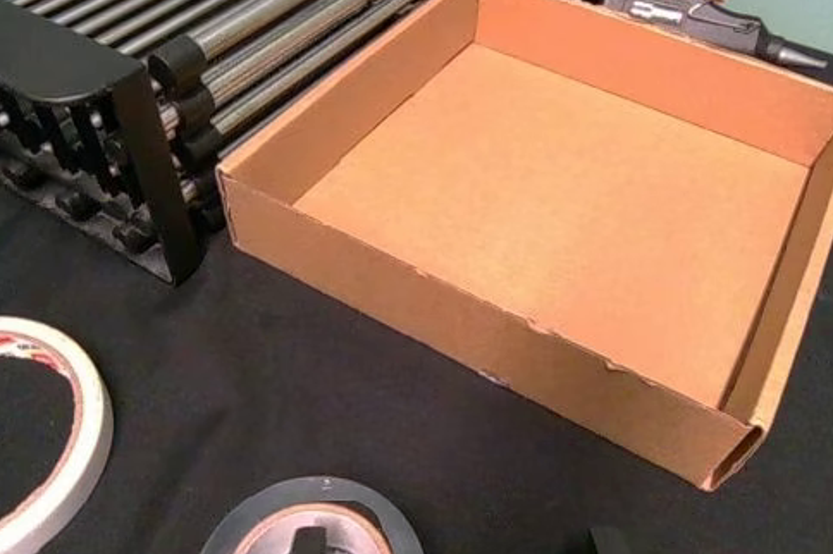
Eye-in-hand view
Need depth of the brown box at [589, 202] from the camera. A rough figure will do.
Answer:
approximately 30 cm
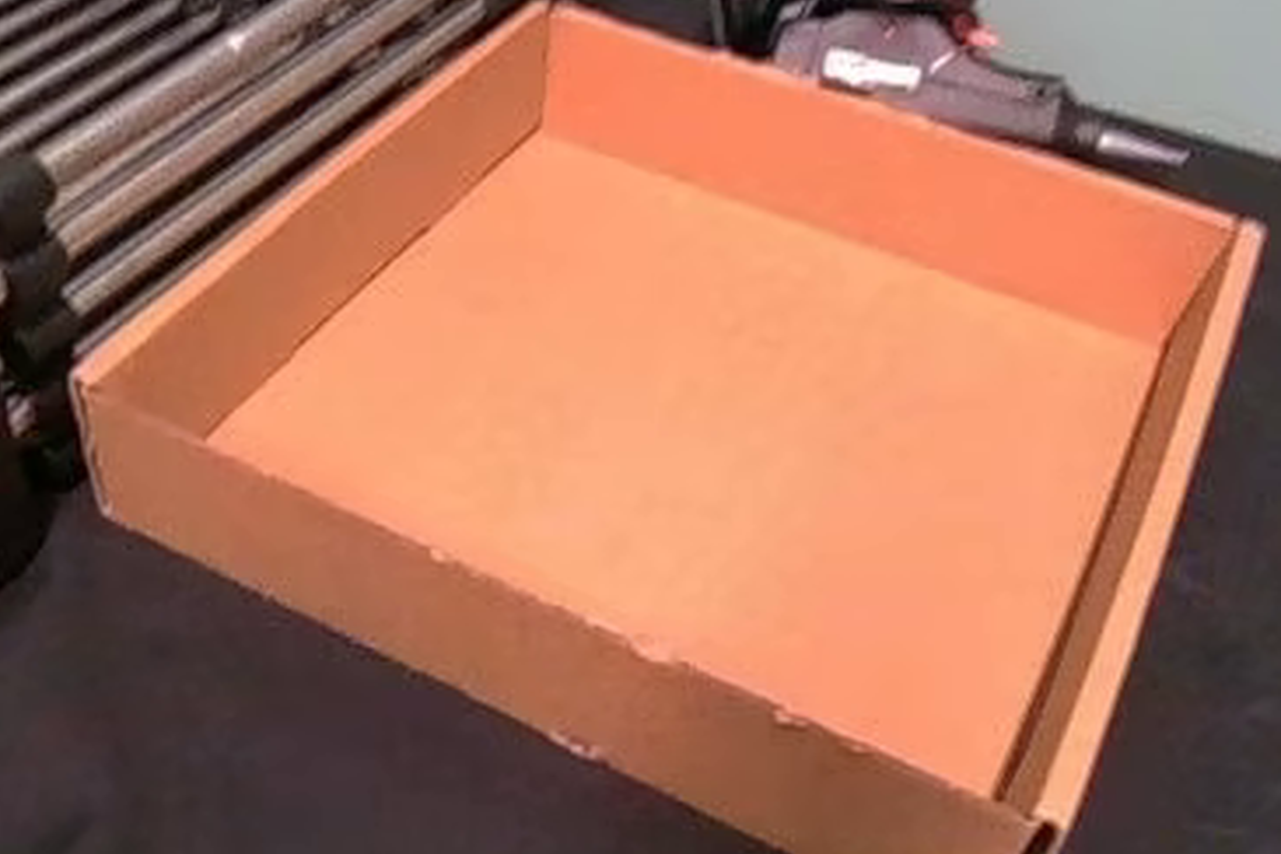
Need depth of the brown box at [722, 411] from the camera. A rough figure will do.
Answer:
approximately 33 cm
